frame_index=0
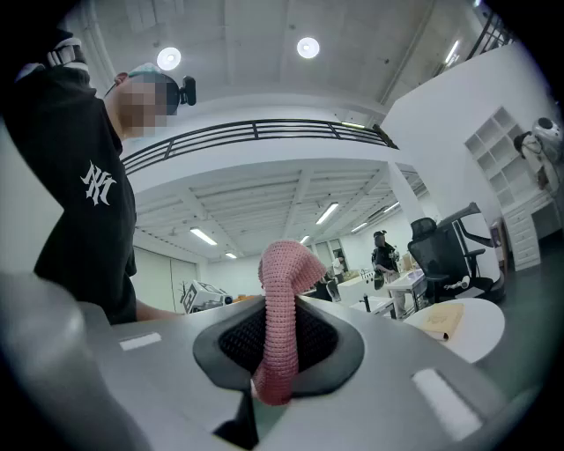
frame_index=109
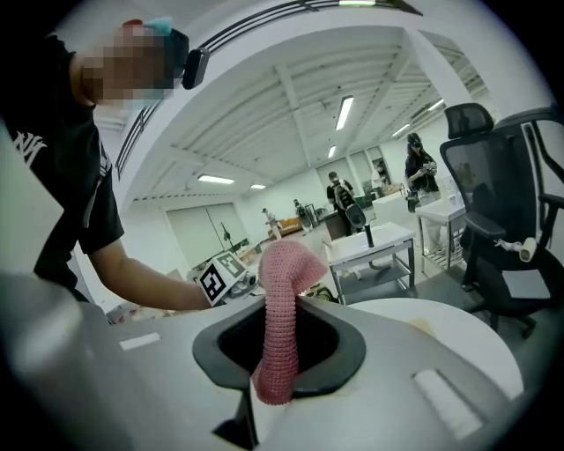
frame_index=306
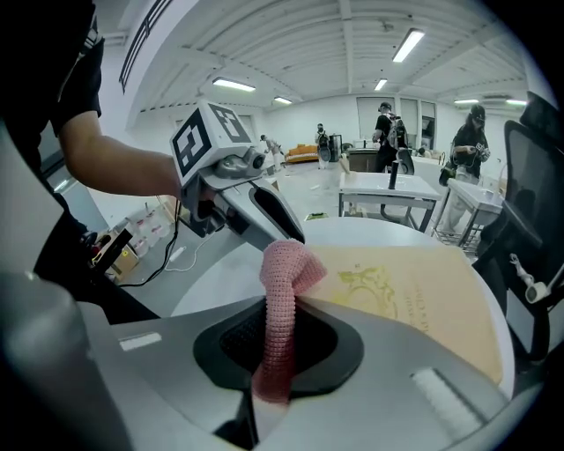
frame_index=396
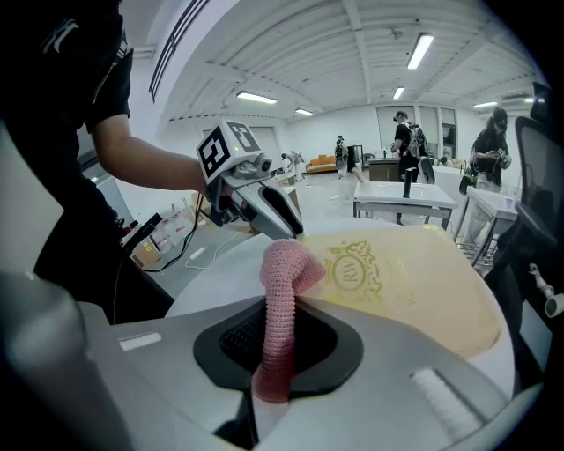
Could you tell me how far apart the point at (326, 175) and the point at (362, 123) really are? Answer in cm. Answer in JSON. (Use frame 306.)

{"result_cm": 313}

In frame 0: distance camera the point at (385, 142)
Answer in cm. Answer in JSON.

{"result_cm": 256}

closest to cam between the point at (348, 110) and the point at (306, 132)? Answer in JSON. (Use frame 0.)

{"result": "point at (306, 132)"}

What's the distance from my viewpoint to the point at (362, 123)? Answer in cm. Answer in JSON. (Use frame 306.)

{"result_cm": 390}

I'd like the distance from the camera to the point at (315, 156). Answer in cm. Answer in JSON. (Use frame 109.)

{"result_cm": 478}

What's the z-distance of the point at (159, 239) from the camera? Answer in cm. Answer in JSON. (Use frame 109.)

{"result_cm": 247}

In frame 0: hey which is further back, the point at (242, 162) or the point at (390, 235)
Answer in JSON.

{"result": "point at (390, 235)"}

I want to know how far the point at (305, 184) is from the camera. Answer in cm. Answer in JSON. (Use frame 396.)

{"result_cm": 446}

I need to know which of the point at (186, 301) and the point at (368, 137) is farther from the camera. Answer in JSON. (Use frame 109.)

{"result": "point at (368, 137)"}

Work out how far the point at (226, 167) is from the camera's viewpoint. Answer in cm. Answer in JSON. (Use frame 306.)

{"result_cm": 12}

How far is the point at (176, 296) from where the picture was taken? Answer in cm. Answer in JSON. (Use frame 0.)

{"result_cm": 306}

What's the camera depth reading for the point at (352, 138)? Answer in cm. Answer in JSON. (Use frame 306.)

{"result_cm": 435}

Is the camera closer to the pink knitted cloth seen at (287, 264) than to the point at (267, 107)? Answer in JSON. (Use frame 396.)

{"result": true}

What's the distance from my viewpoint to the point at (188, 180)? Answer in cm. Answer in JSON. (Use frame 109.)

{"result_cm": 268}

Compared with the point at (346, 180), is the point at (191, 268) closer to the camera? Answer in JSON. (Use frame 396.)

{"result": true}

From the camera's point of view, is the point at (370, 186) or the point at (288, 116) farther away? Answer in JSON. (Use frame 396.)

{"result": "point at (288, 116)"}

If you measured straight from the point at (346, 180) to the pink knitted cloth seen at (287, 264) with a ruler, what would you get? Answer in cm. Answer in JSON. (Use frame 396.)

{"result_cm": 456}

